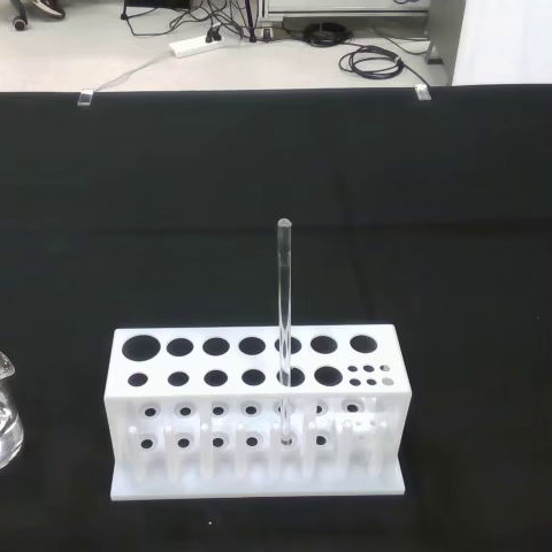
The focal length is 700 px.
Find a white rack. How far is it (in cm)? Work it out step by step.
Pixel: (255, 416)
Edge pixels: (106, 413), (408, 406)
Apparent size = √((408 - 106)² + (413 - 406)²) = 302 px
True size ≈ 22.8 cm
Depth = focal length · true size / apparent size = 700 · 22.8 / 302 = 52.8 cm
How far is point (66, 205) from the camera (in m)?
0.843
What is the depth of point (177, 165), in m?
0.908
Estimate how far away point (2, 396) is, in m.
0.550
